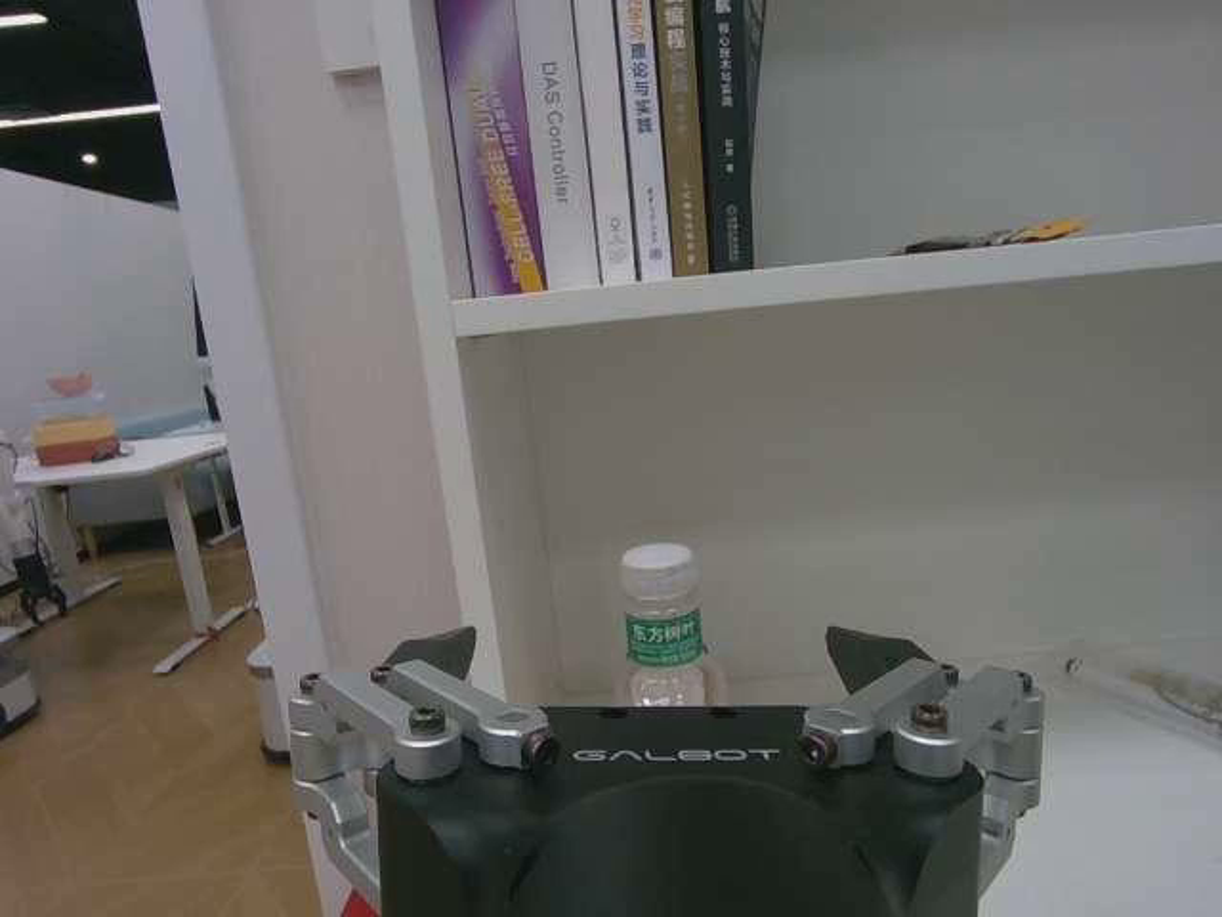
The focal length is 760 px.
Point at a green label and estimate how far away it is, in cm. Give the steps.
Location: (673, 640)
Opposite edges: (629, 642), (701, 636)
Apparent span = √((701 - 629)² + (642 - 636)²) = 72 px
Physical span ≈ 3.9 cm
Distance from the camera = focal length · physical span / apparent span = 760 · 3.9 / 72 = 41.2 cm
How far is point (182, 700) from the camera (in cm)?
242.7
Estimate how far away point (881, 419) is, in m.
0.624
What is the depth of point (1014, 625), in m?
0.662
